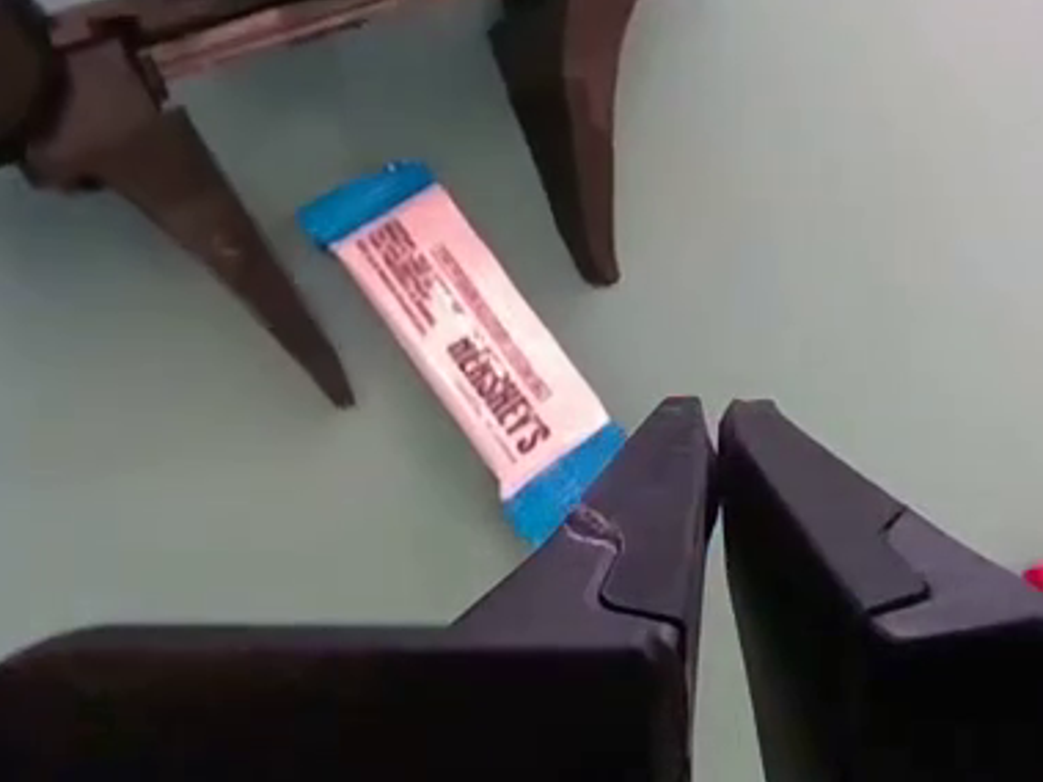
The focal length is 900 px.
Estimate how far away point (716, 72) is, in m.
0.253
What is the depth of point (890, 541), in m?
0.070
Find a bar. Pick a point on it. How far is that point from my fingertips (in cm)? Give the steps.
Where the fingertips would meet: pixel (732, 452), depth ≈ 10.9 cm
Bar: pixel (469, 351), depth ≈ 20.9 cm
Ahead = object depth - fingertip depth = 20.9 - 10.9 = 10.0 cm
Right of the fingertips ≈ -5.1 cm
Down from the fingertips ≈ -0.6 cm
Straight-line distance = √(ahead² + right² + down²) = √(10.0² + (-5.1)² + (-0.6)²) = 11.2 cm
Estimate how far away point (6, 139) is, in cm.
14.8
